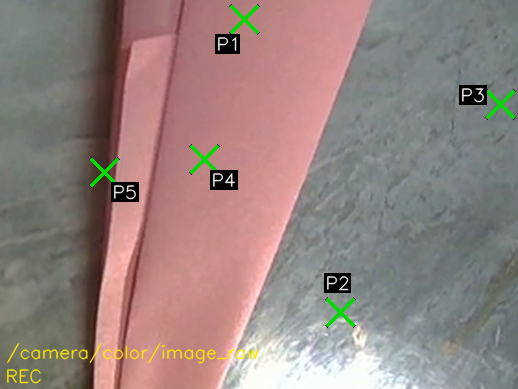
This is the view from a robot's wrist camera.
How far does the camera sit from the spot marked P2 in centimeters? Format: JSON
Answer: {"answer_cm": 13.3}
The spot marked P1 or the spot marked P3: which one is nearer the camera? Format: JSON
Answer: {"answer": "spot marked P1"}
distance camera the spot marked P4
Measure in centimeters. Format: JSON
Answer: {"answer_cm": 8.3}
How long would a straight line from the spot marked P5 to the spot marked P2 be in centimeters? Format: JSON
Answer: {"answer_cm": 7.1}
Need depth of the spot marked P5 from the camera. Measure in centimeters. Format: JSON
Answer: {"answer_cm": 7.3}
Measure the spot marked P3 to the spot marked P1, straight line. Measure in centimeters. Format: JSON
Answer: {"answer_cm": 10.7}
